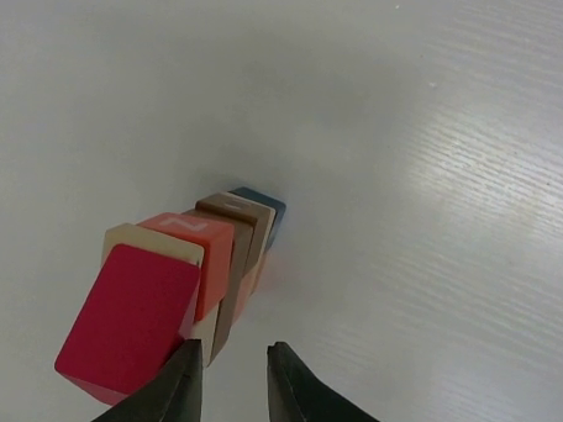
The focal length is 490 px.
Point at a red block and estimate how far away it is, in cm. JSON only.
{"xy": [133, 320], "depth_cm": 13.9}
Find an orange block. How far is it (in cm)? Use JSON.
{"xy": [214, 235], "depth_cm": 16.9}
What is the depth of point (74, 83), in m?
0.300
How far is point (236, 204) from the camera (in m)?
0.236
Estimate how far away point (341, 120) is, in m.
0.264
